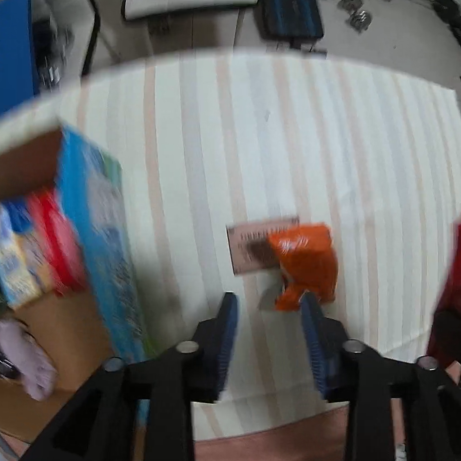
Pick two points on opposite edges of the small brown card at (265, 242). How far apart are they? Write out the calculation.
True span ~ 4.4 cm
Endpoints: (262, 221), (269, 268)
Span in pixels = sqrt((269 - 262)**2 + (268 - 221)**2) = 48 px
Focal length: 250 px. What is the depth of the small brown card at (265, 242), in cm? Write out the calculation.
Depth = focal length * true span / span in pixels = 250 * 4.4 / 48 = 22.9 cm
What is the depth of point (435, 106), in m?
0.281
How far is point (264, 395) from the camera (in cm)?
24.0
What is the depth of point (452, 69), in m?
1.223
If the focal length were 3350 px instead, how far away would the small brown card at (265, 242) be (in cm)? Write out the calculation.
Depth = focal length * true span / span in pixels = 3350 * 4.4 / 48 = 307.1 cm
